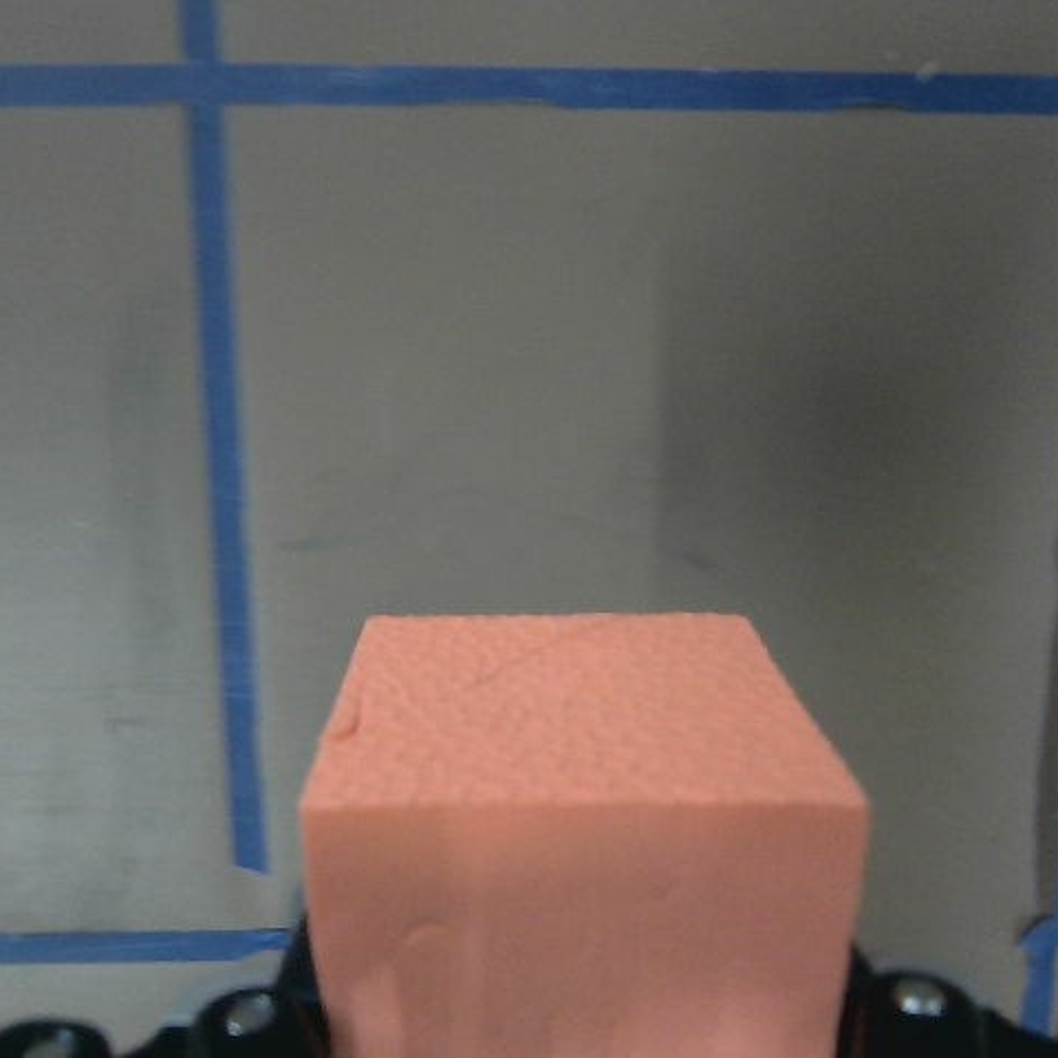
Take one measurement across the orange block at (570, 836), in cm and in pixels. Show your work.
Real size ≈ 5.9 cm
Edges: (305, 836), (865, 836)
Size in the image = 865 - 305 = 560 px
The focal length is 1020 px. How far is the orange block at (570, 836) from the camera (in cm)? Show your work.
Depth = focal length × real size / size in the image = 1020 × 5.9 / 560 = 10.7 cm
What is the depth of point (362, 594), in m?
0.284
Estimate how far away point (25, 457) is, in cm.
27.5
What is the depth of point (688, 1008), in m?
0.112
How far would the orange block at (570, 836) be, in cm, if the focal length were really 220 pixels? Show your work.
Depth = focal length × real size / size in the image = 220 × 5.9 / 560 = 2.3 cm
